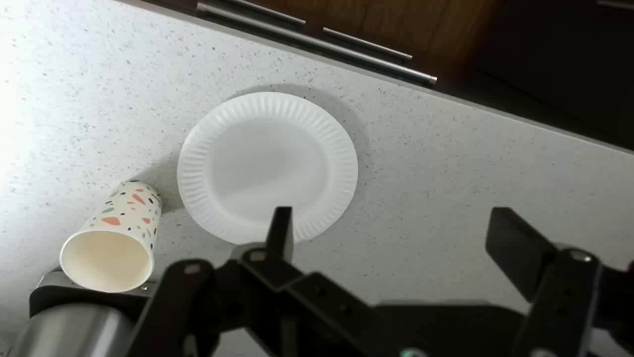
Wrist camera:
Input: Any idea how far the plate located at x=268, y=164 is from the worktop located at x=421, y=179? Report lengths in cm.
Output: Roughly 21.6 cm.
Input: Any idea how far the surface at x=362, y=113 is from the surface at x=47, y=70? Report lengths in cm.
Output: Roughly 34.1 cm.
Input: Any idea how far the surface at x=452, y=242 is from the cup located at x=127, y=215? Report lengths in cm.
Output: Roughly 46.8 cm.
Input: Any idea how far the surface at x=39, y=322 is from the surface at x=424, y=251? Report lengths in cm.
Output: Roughly 56.7 cm.
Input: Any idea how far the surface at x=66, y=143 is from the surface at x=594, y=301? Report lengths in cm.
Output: Roughly 48.8 cm.
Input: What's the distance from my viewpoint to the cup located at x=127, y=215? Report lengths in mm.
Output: The camera is 385 mm from the cup located at x=127, y=215.
